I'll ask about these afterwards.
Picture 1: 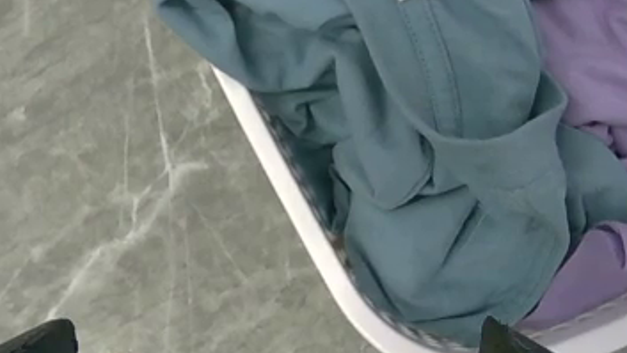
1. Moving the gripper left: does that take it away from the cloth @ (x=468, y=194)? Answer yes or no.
yes
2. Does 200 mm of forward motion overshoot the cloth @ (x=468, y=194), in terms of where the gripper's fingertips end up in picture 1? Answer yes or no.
yes
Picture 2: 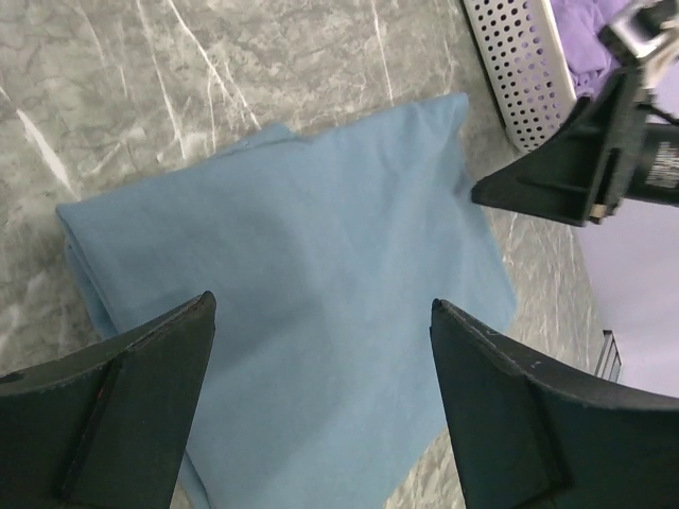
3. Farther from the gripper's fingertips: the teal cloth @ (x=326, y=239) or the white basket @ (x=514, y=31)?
the white basket
